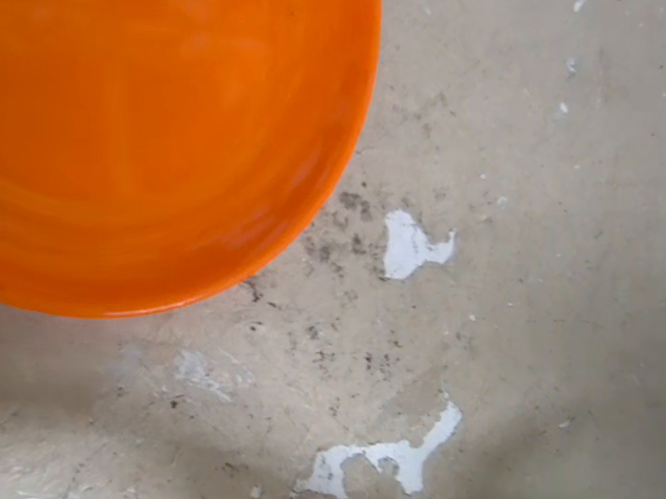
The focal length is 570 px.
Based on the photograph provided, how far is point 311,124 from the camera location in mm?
162

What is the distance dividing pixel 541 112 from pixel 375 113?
0.074 meters

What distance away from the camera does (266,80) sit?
16.2 centimetres

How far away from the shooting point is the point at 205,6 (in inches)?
6.03

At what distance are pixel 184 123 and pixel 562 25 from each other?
15.5 cm

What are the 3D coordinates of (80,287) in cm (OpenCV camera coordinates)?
(-5.8, 0.8, 12.2)

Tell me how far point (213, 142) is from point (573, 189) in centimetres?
15.0

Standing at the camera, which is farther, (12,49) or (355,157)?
(355,157)

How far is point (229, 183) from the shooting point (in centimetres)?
15.4

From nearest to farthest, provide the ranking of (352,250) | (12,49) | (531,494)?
(12,49), (352,250), (531,494)

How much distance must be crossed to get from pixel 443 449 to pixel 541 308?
6.4cm

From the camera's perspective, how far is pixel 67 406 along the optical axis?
0.132 meters

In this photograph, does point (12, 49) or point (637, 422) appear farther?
point (637, 422)

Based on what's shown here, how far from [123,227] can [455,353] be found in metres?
0.124

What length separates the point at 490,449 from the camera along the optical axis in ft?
0.708

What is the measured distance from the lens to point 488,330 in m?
0.216

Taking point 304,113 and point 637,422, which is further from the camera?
point 637,422

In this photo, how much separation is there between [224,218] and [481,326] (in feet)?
0.355

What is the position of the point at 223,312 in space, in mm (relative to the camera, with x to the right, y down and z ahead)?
(-32, 17, 159)

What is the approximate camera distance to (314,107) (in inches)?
6.44

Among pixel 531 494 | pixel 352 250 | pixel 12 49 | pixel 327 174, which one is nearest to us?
pixel 12 49

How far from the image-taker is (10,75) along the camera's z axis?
12.5 cm

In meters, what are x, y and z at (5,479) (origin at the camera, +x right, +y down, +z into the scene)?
(-0.081, 0.053, 0.123)
